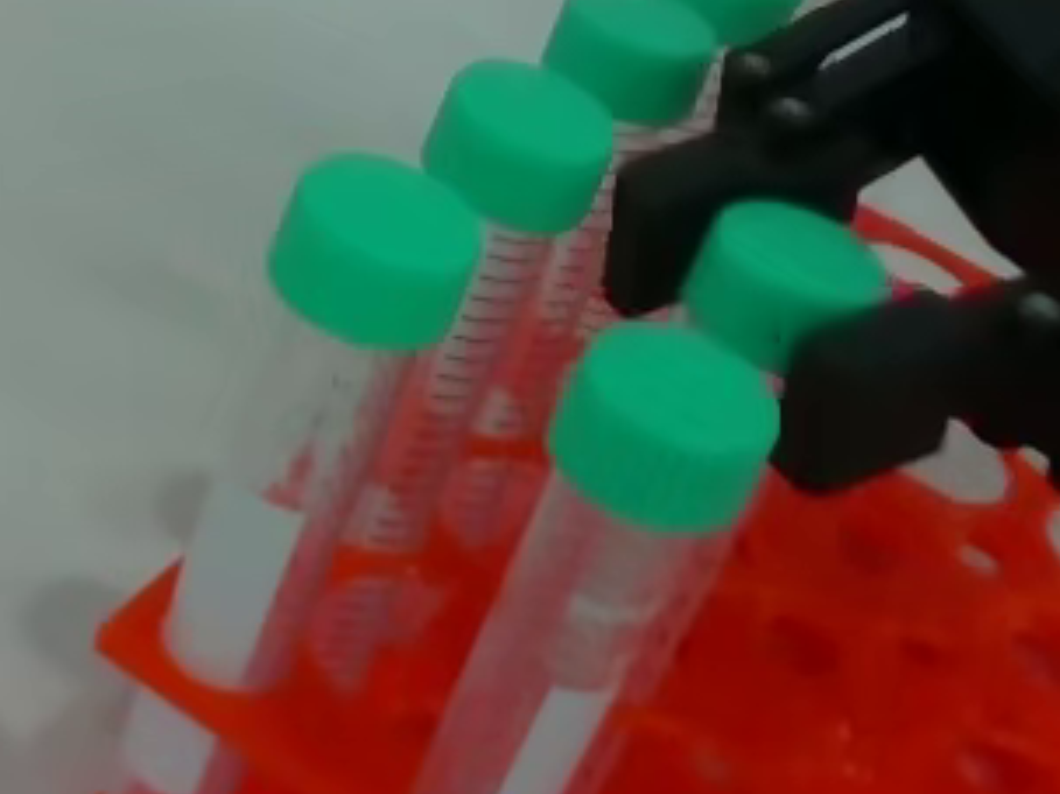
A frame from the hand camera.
- Asked which side of the green cap near x=669, y=424 the test tube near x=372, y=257 is on, which answer would be the truth, right or left?
- left
- Someone faces the lens and wants the test tube. Starting from the green cap near x=669, y=424, which way should they reach, their left or right?
- right
- Scanning the photo bottom row first and moving up, which gets encountered later, the test tube or the green cap near x=669, y=424?
- the test tube
